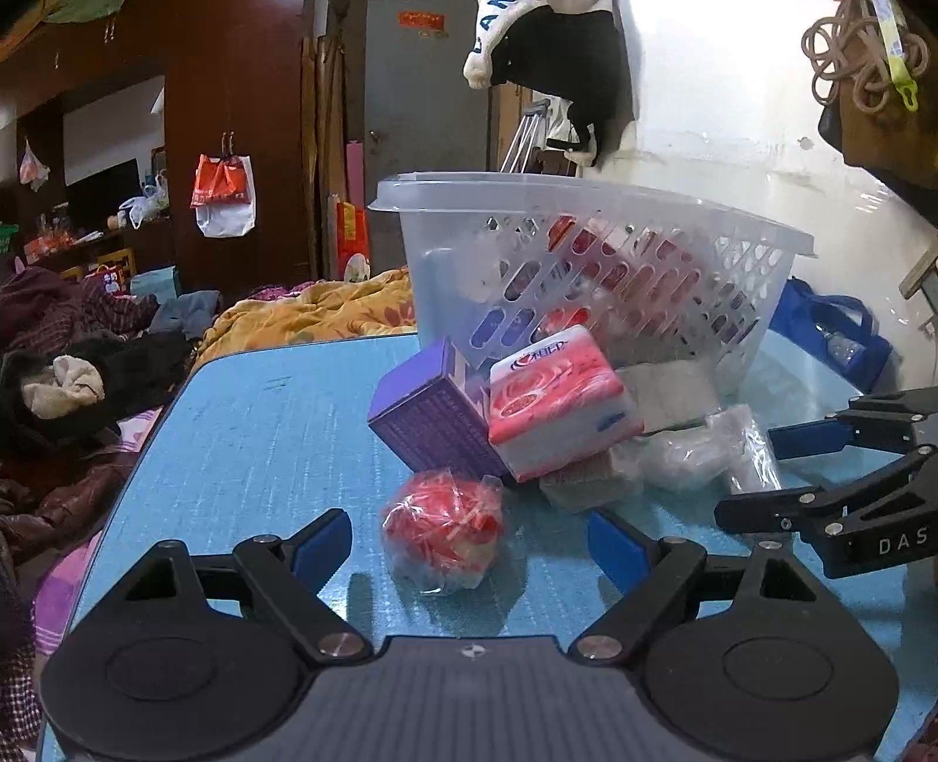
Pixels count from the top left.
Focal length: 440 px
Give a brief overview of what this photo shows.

A black gripper reaches over a table in a cluttered room, with a plastic-wrapped item between its jaws and a second gripper coming in from the right. A plastic basket and small packages sit on the table, while clothes, bedding and hanging bags fill the background.

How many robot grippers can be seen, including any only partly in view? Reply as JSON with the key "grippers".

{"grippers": 2}

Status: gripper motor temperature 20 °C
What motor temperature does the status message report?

20 °C

width of the pink tissue pack located at (557, 399)? Roughly is fine.

around 5 cm

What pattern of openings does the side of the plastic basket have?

Rows of slanted, elongated slots

